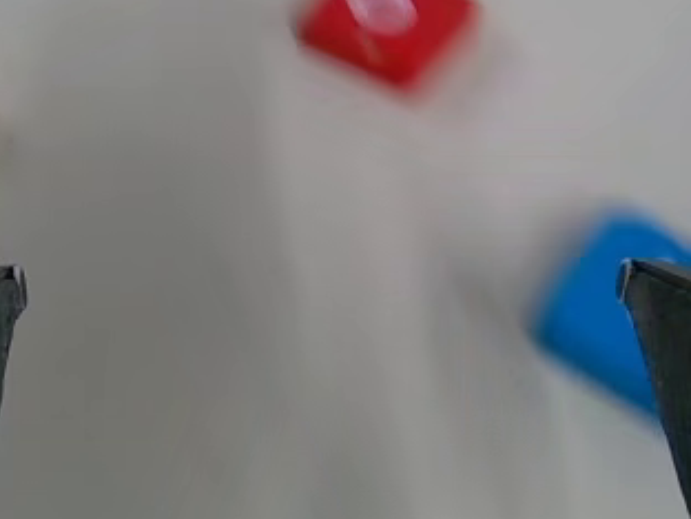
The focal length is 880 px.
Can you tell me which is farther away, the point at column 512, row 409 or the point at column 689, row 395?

the point at column 512, row 409

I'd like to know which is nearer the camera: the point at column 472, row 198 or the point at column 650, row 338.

the point at column 650, row 338

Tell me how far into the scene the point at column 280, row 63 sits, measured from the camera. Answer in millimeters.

200 millimeters

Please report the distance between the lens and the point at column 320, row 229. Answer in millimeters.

178 millimeters

